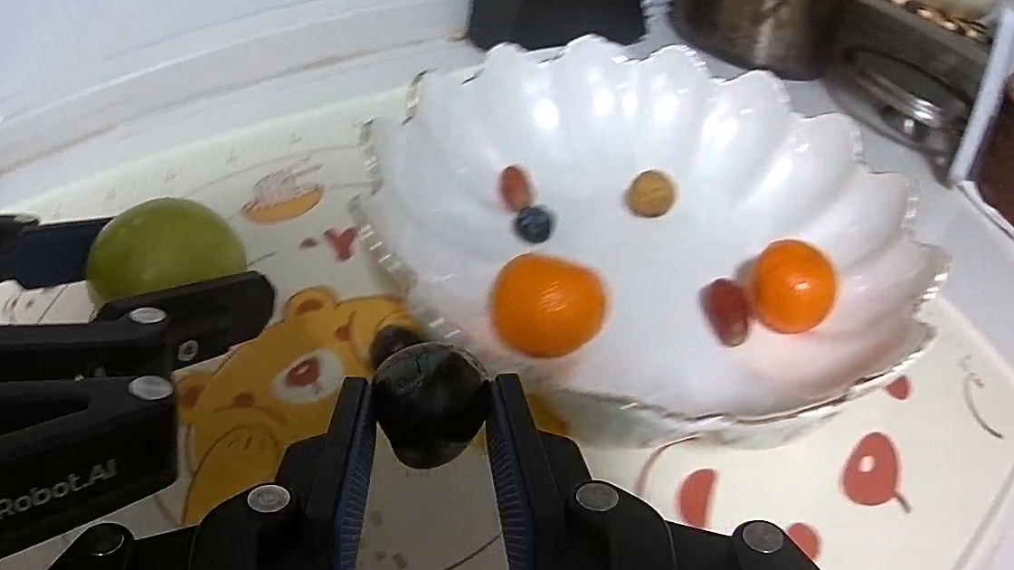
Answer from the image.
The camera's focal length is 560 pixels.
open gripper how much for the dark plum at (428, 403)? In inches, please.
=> 1.0 in
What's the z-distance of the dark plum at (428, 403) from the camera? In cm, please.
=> 11.4 cm
